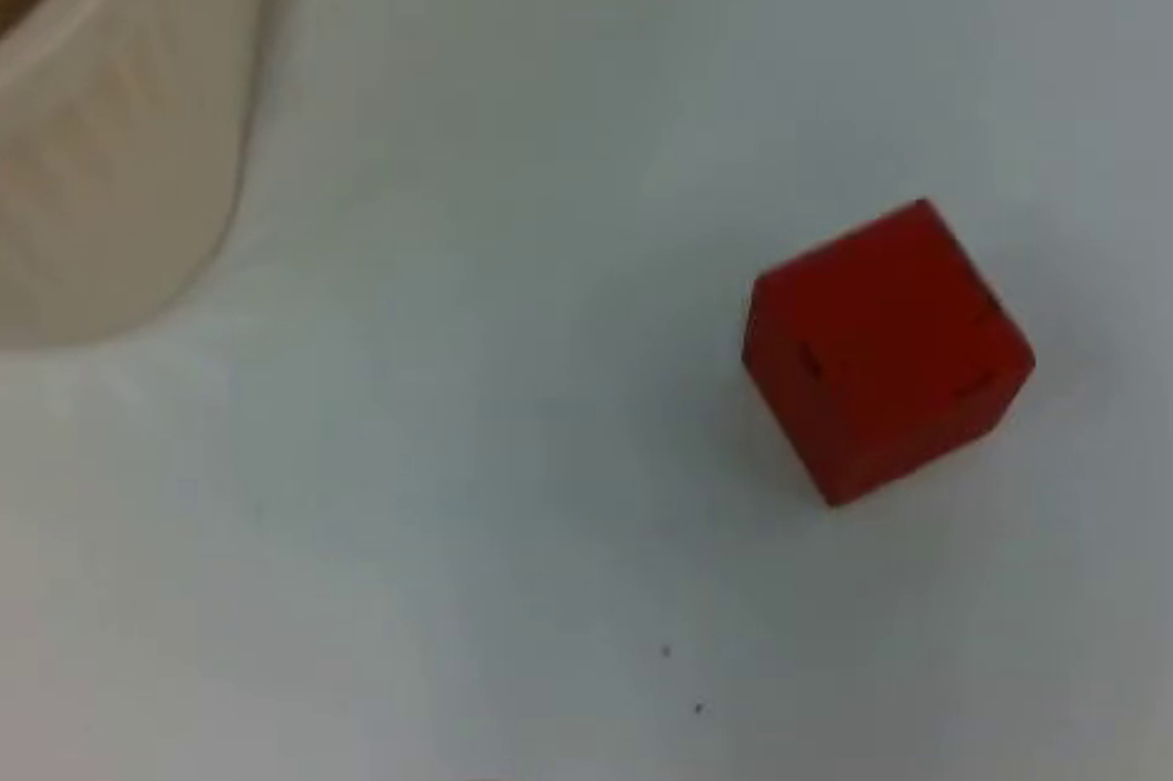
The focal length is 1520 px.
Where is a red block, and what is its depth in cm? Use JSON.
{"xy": [884, 350], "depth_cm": 35.8}
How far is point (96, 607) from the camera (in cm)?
39.3
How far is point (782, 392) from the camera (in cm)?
39.1
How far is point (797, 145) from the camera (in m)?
0.439
